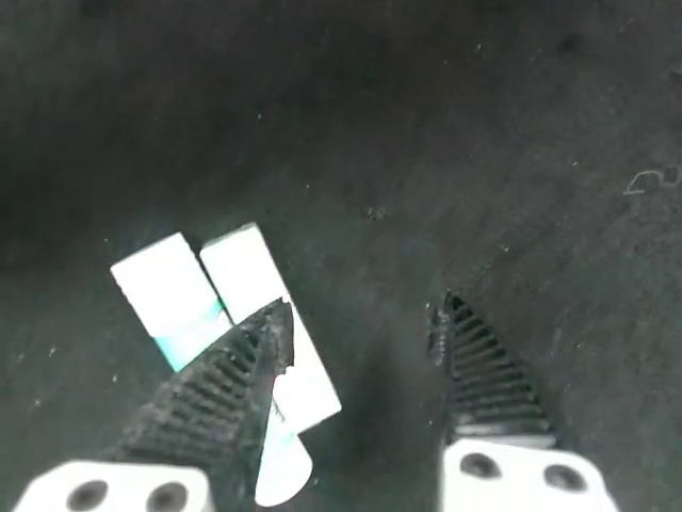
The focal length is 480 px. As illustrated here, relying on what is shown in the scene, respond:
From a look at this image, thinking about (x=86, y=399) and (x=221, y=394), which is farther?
(x=86, y=399)

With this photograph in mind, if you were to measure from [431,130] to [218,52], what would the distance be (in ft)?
0.214

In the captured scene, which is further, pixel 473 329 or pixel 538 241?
pixel 538 241

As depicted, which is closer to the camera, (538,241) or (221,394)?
(221,394)

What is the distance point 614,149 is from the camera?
0.156 meters

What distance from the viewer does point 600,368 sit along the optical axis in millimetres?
169

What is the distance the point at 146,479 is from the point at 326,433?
9.2 cm

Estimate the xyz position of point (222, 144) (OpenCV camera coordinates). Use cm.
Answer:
(-3.2, -3.0, 13.9)

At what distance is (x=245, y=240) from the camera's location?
0.138 metres

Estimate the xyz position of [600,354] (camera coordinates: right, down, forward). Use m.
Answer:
(0.092, 0.036, 0.168)

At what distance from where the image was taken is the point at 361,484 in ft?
0.534

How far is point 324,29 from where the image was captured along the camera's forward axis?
138mm

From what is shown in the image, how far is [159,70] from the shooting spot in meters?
0.133

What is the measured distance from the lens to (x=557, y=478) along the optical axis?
0.075 meters

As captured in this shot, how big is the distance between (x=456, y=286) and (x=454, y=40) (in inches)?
2.95

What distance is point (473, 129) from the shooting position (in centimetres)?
14.9

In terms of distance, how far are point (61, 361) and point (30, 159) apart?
58 mm

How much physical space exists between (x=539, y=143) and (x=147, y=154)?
118 millimetres

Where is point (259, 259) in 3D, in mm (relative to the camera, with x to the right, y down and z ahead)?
(-22, 3, 139)

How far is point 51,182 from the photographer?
5.28 inches

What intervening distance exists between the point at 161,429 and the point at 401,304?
0.086 metres
